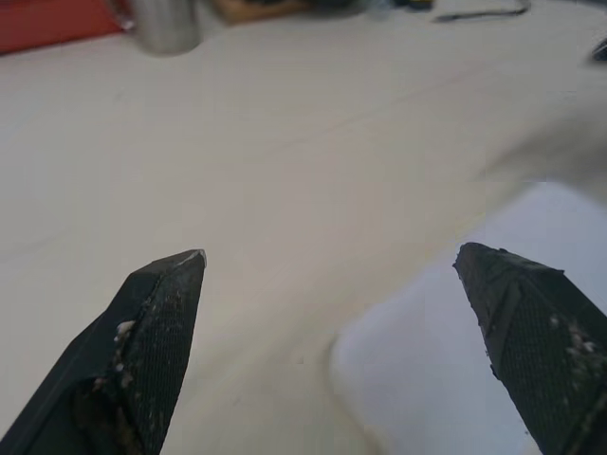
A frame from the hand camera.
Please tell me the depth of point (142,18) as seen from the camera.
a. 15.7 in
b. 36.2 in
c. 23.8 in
a. 15.7 in
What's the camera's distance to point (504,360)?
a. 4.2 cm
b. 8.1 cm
b. 8.1 cm
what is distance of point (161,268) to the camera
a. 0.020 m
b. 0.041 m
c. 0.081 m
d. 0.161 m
c. 0.081 m
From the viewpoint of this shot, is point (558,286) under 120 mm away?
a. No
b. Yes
b. Yes
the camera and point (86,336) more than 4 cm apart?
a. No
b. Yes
b. Yes
